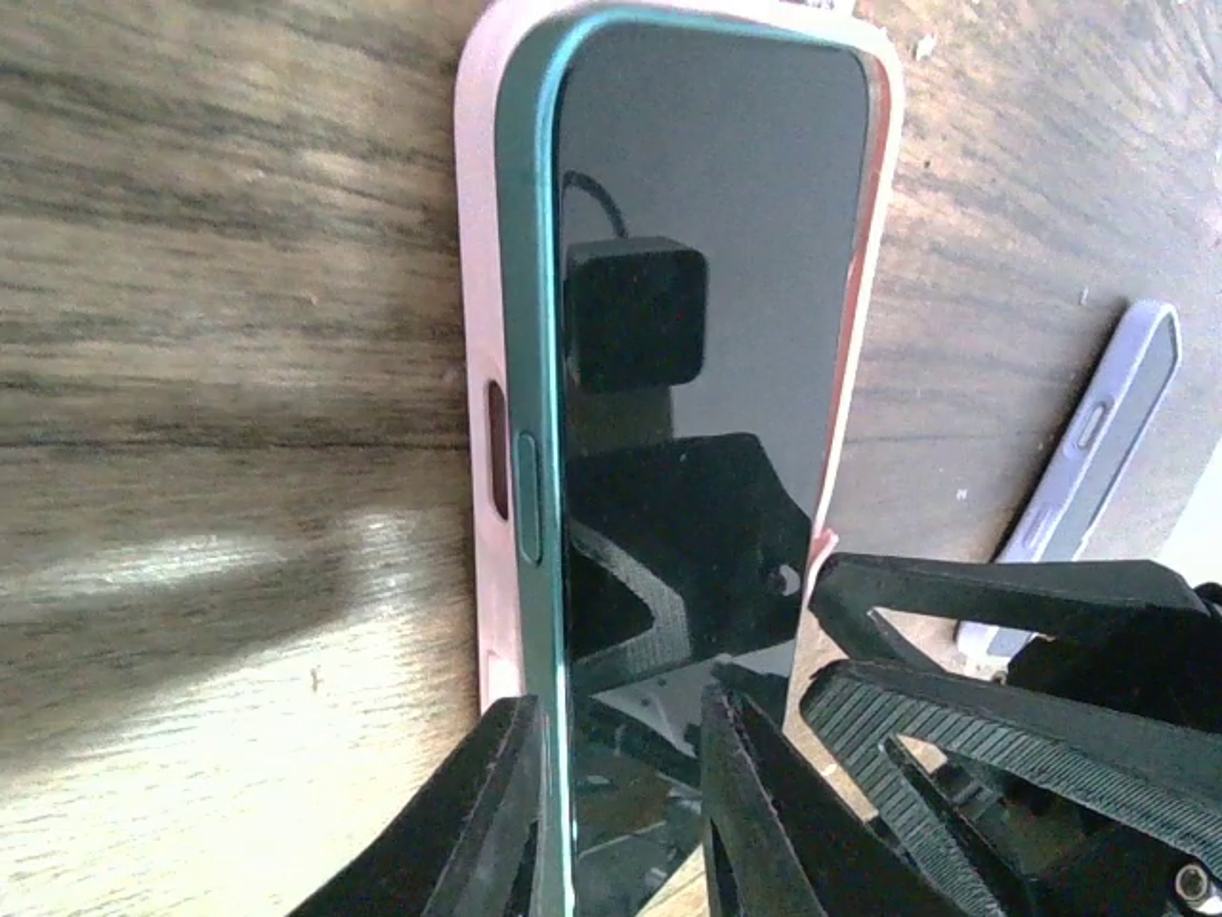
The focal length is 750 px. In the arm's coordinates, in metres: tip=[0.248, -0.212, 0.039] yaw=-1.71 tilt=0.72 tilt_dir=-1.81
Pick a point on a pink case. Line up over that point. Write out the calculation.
Pink case: pixel (499, 574)
Where the gripper would land: (557, 678)
Offset right in the image ≈ -0.001 m
Offset up in the image ≈ 0.013 m
Image right, in the arm's axes = (cos(yaw), sin(yaw)) = (cos(-1.71), sin(-1.71)) = (-0.139, -0.990)
Image up, in the arm's axes = (-sin(yaw), cos(yaw)) = (0.990, -0.139)
Move = offset right × image right + offset up × image up = -0.001 × (-0.139, -0.990) + 0.013 × (0.990, -0.139) = (0.013, -0.001) m
Target = tip + move = (0.248, -0.212) + (0.013, -0.001) = (0.261, -0.213) m
Distance to move = √(0.013² + (-0.001)²) = 0.013 m
Already lined up (within 0.02 m)? 0.013 < 0.02, so yes
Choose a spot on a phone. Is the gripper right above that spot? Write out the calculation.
Phone: pixel (1138, 363)
Where the gripper would land: (557, 678)
Offset right in the image ≈ 0.269 m
Offset up in the image ≈ -0.024 m (as if seen from straight overhead; perspective puts the point's pixel above the landing spot)
Image right, in the arm's axes = (cos(yaw), sin(yaw)) = (cos(-1.71), sin(-1.71)) = (-0.139, -0.990)
Image up, in the arm's axes = (-sin(yaw), cos(yaw)) = (0.990, -0.139)
Move = offset right × image right + offset up × image up = 0.269 × (-0.139, -0.990) + (-0.024) × (0.990, -0.139) = (-0.061, -0.263) m
Target = tip + move = (0.248, -0.212) + (-0.061, -0.263) = (0.187, -0.475) m
Distance to move = √((-0.061)² + (-0.263)²) = 0.270 m
Lined up (within 0.02 m)? 0.270 ≥ 0.02, so no
